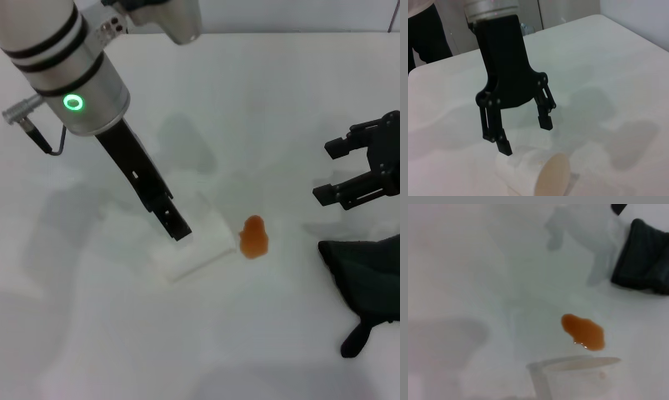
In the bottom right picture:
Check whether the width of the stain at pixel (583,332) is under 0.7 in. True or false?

false

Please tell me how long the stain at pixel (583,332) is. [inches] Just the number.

2.2

